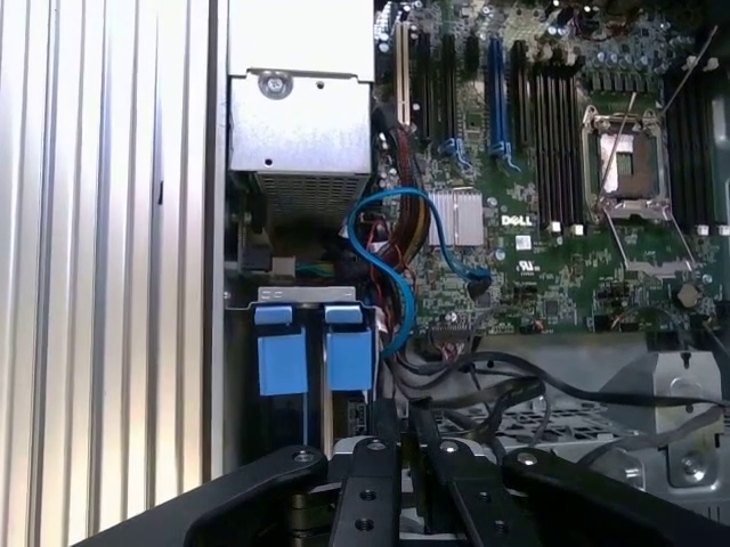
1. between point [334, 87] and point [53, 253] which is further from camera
Point [53, 253]
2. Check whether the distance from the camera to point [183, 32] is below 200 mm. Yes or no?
No
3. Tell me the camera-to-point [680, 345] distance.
About 381 mm
